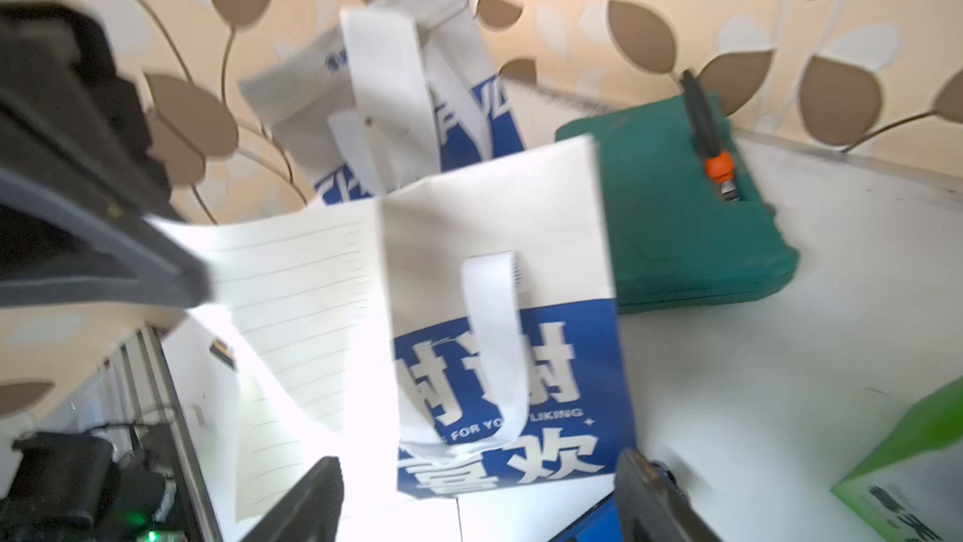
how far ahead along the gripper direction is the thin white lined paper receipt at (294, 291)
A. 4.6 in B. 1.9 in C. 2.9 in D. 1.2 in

B. 1.9 in

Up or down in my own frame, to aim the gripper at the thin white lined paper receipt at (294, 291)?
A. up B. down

A. up

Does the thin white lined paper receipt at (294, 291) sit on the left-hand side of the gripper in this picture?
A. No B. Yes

B. Yes

